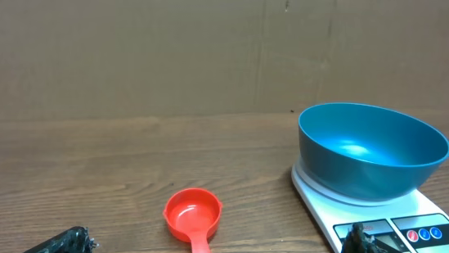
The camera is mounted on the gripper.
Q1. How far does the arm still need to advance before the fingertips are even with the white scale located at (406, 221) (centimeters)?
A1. About 16.5cm.

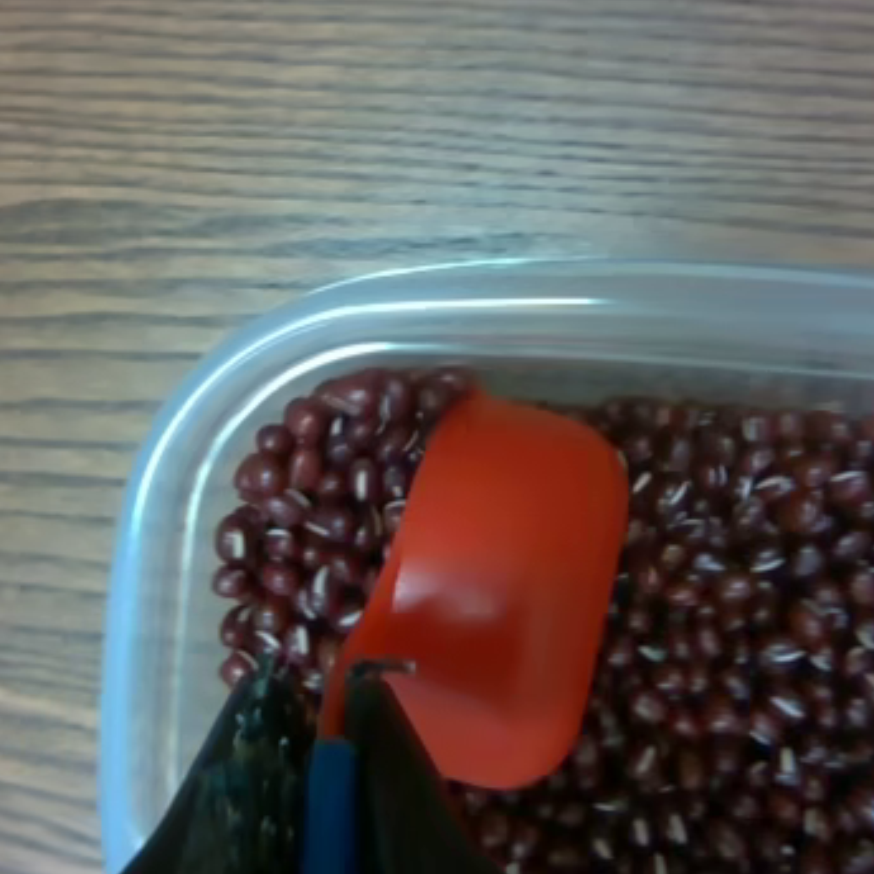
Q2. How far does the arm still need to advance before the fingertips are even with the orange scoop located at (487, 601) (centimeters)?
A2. About 2.6cm.

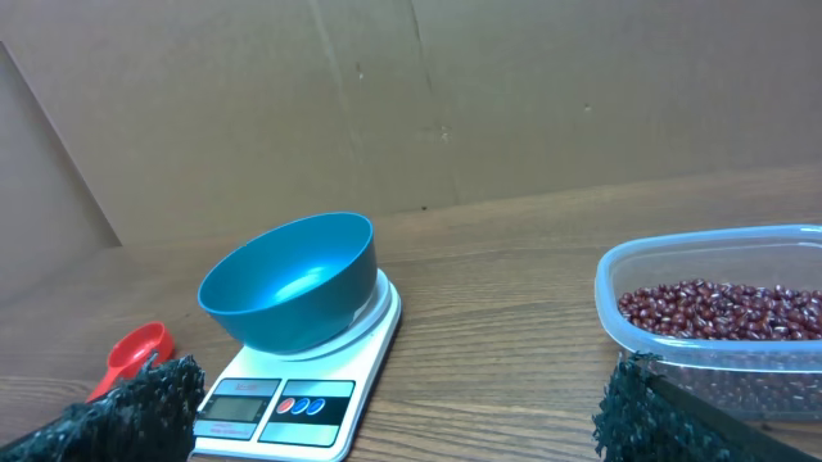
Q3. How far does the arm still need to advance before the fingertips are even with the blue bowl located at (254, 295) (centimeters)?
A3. About 29.4cm.

